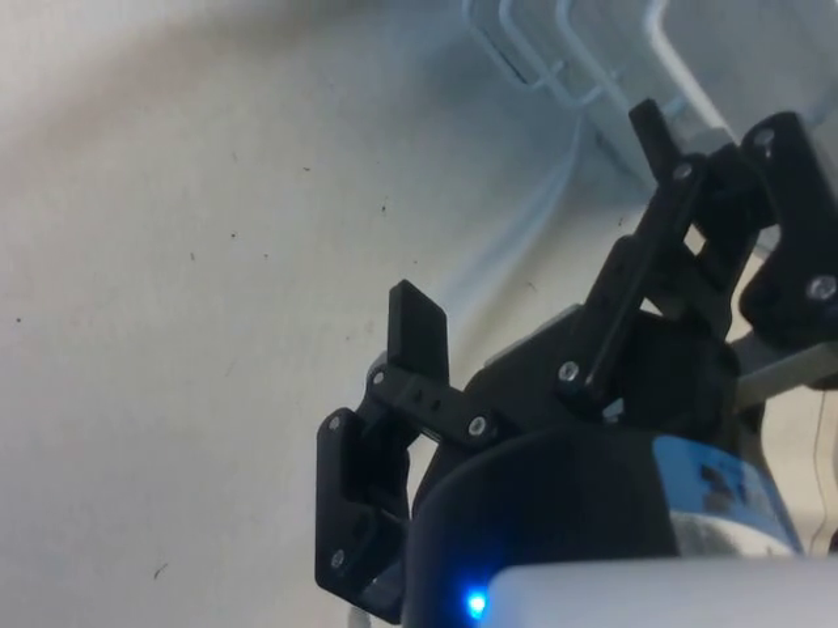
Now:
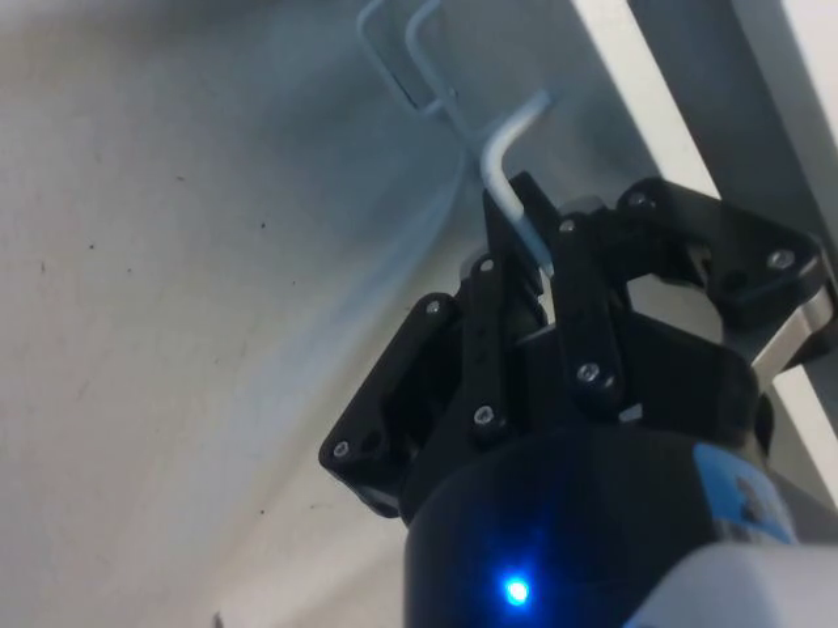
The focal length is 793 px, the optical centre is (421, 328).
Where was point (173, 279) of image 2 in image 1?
[304, 262]
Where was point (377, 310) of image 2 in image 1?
[497, 285]
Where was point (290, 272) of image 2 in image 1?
[410, 251]
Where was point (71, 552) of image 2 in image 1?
[229, 512]
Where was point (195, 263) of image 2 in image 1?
[323, 246]
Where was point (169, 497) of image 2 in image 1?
[311, 464]
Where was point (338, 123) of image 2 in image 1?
[449, 104]
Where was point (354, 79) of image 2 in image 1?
[463, 60]
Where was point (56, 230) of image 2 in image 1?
[202, 222]
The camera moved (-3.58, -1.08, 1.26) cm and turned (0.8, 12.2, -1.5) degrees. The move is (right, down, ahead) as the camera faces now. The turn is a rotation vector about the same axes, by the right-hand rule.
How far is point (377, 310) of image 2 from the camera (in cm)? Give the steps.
Same point in image 1: (497, 285)
Lens distortion: small
Without the rotation = (497, 285) rotated by (-0.8, -12.2, 1.5) degrees = (328, 296)
Parallax in x = 328 - 377 = -49 px
Pixels from centre = 328 - 421 = -93 px
Depth = (focal length * move right - pixels from centre * move ahead) / parallax = (793 * (-3.58) - (-93) * 1.26) / (-49) = (-2838.94 - (-117.18)) / (-49) = -2721.76 / (-49) = 55.5 cm
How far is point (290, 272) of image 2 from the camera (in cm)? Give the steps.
Same point in image 1: (410, 251)
Lens distortion: small
Without the rotation = (410, 251) rotated by (-0.8, -12.2, 1.5) degrees = (240, 258)
Parallax in x = 240 - 290 = -50 px
Pixels from centre = 240 - 421 = -181 px
Depth = (focal length * move right - pixels from centre * move ahead) / parallax = (793 * (-3.58) - (-181) * 1.26) / (-50) = (-2838.94 - (-228.06)) / (-50) = -2610.88 / (-50) = 52.2 cm
